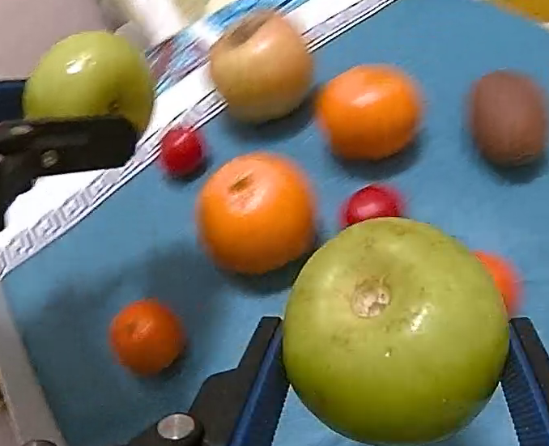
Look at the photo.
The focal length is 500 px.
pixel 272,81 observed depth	11 inches.
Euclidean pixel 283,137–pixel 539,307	7 inches.
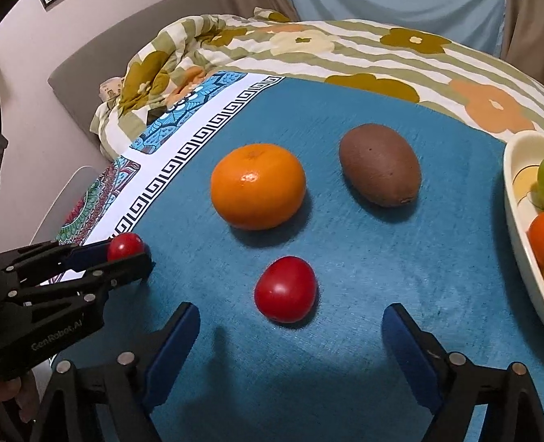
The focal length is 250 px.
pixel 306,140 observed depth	8 inches.
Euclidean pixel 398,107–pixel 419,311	8 inches.
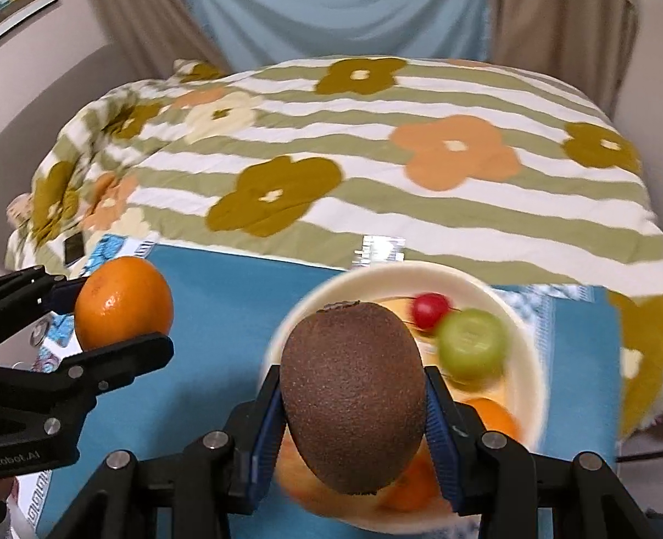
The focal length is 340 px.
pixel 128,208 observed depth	32 inches.
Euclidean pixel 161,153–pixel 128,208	9 inches.
